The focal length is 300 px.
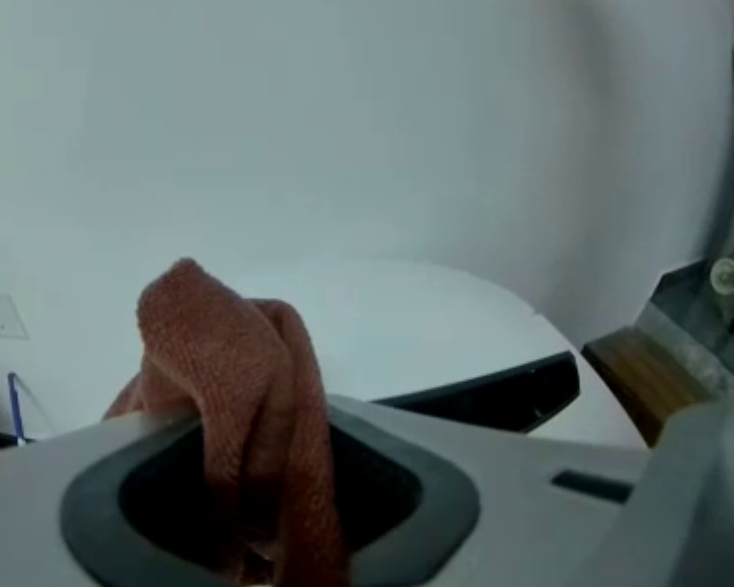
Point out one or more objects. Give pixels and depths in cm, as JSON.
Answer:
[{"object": "blue-handled brush", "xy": [14, 404], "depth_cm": 25.6}, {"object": "reddish-brown cloth", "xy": [240, 404], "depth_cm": 7.9}]

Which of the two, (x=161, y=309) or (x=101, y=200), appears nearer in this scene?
(x=161, y=309)

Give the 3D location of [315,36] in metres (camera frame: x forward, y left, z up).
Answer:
(0.216, 0.031, 0.236)

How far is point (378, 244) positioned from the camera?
36.6 cm

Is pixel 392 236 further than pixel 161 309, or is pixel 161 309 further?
pixel 392 236

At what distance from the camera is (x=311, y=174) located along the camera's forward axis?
28.7cm

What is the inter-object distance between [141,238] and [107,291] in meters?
0.088

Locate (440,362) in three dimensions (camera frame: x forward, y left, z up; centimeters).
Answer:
(22.0, -5.3, -4.9)

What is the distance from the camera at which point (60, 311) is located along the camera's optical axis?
24.2 cm

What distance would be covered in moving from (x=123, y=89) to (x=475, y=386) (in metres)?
0.375

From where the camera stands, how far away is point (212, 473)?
7.1 centimetres

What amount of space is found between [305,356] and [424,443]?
48 mm

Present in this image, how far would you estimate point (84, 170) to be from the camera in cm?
18.3

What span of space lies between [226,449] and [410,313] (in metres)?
0.210

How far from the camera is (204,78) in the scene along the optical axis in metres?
0.195

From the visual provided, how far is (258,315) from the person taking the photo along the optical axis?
0.096 meters

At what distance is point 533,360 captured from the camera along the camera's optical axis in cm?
24.3
